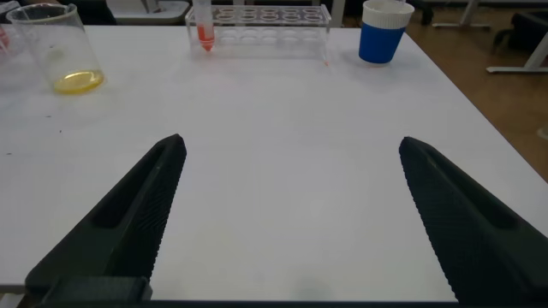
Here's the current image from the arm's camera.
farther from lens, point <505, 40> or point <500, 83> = point <505, 40>
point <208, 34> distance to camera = 0.47 meters
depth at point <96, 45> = 0.55 meters
